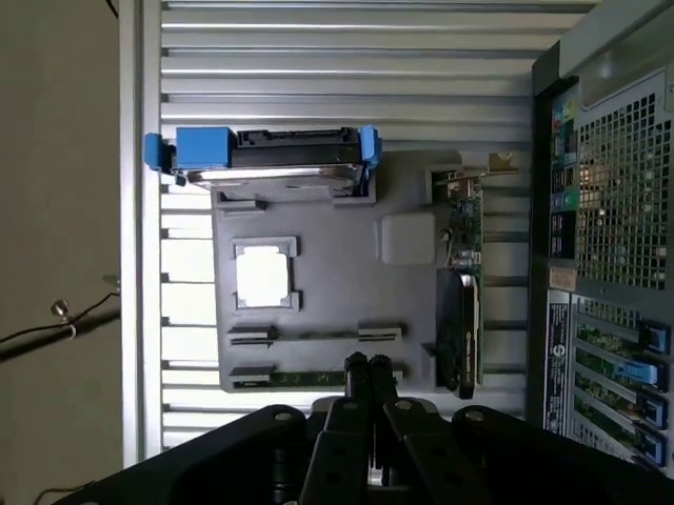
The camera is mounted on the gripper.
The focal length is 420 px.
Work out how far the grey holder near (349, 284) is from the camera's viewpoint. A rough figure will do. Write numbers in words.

thirty-six centimetres

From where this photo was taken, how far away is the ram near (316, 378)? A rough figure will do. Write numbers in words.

thirty-six centimetres

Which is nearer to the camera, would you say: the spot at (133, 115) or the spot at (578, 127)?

the spot at (578, 127)

